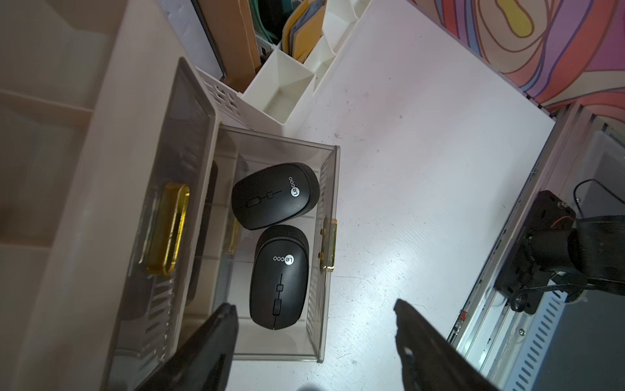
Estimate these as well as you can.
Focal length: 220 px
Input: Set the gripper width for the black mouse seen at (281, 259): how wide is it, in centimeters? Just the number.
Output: 5.8
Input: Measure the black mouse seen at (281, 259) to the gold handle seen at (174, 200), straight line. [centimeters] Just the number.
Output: 12.8
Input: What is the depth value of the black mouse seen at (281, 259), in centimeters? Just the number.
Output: 23.1
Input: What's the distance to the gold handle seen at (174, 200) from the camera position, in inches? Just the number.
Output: 5.2
